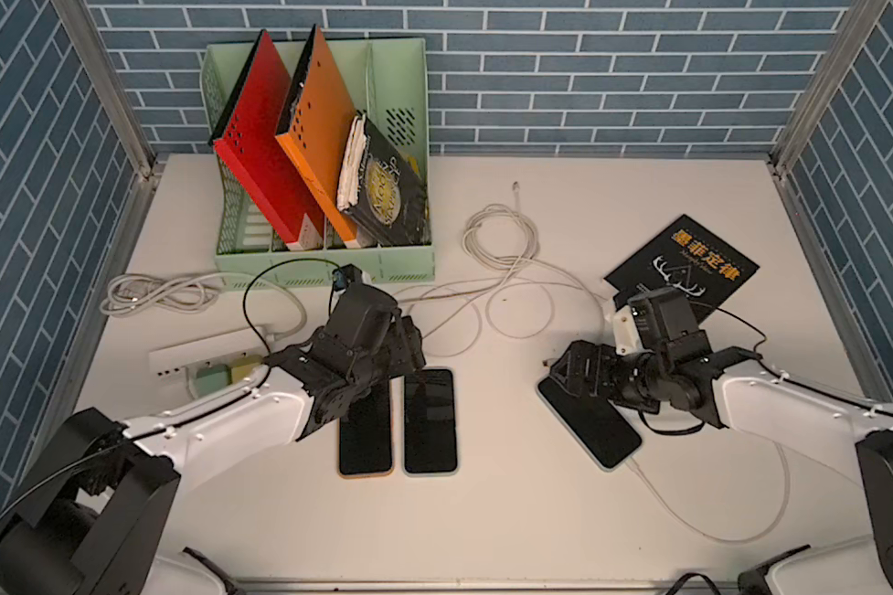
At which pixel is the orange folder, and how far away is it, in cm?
(318, 108), 89.7 cm
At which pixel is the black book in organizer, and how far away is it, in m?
(382, 197), 0.995 m
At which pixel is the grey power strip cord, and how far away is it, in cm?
(188, 289), 99.3 cm
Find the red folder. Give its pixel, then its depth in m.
(247, 139), 0.866 m
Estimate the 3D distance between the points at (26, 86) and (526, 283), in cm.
77.0
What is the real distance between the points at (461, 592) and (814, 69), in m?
0.976
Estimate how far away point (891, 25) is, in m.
0.993
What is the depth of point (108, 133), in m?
1.162
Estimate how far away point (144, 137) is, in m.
1.228
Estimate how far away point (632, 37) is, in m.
1.072
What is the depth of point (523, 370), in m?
0.950
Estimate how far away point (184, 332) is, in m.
0.997
